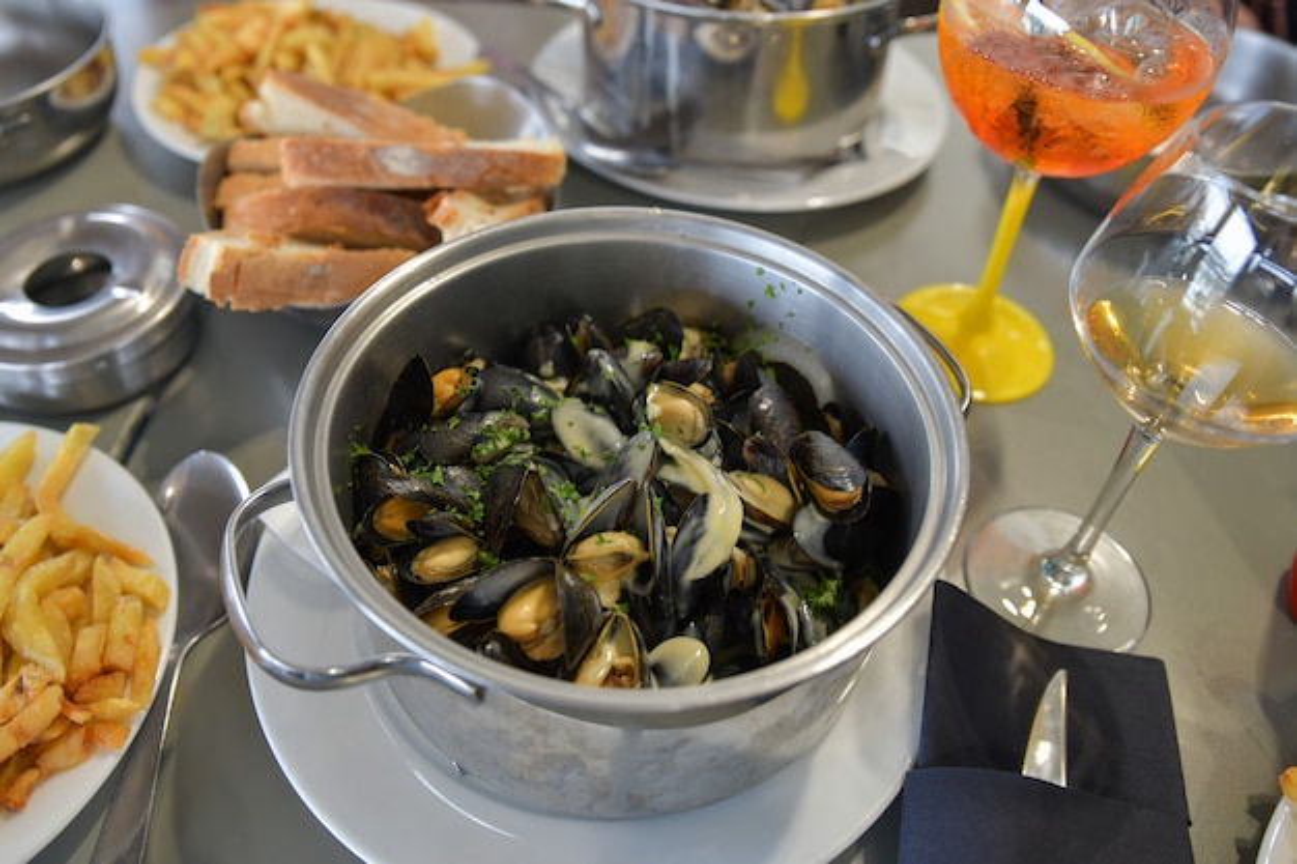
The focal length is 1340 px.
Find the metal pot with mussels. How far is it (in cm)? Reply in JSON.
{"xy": [616, 506], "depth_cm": 38.2}
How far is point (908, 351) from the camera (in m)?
0.404
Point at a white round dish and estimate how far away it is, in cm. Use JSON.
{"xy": [777, 185], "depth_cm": 58.6}
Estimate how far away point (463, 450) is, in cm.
41.5
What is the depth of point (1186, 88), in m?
0.431
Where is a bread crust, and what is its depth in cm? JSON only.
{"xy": [421, 164], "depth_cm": 50.9}
